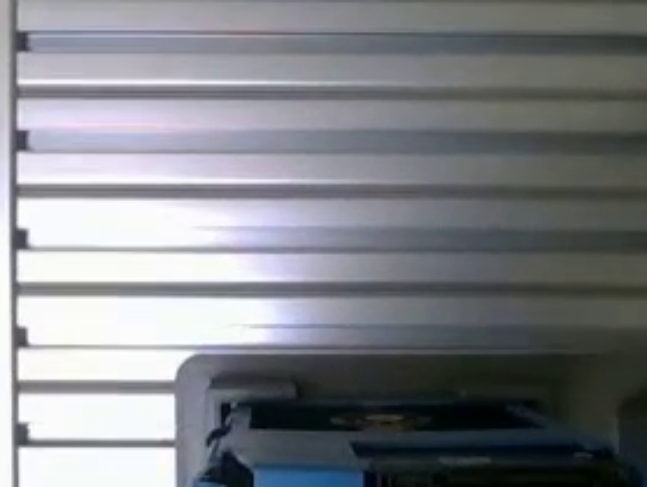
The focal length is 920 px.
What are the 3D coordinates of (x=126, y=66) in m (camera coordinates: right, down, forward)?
(-0.080, -0.071, 0.375)

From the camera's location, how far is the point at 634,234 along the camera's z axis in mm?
384

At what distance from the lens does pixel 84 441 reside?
0.365 m

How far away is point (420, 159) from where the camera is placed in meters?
0.380

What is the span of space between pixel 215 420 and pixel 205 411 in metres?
0.016

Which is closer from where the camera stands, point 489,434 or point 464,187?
point 489,434

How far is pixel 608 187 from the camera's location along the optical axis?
38.4 centimetres

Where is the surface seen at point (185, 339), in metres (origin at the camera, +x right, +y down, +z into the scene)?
(-0.056, 0.039, 0.370)

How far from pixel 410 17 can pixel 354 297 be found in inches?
4.52

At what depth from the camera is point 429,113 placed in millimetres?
382

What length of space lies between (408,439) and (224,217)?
14.7 cm

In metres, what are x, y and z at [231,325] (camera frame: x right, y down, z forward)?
(-0.037, 0.033, 0.371)

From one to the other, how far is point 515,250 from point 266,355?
110 millimetres

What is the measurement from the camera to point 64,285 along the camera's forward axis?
36.9cm

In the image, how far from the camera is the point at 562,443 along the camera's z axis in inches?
9.81

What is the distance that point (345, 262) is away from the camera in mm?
376

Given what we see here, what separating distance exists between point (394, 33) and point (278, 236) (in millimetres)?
94

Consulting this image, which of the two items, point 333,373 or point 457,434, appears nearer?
point 457,434

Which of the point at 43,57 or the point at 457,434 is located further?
the point at 43,57

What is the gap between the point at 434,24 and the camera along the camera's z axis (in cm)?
38.4

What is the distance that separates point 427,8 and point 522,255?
0.350 feet
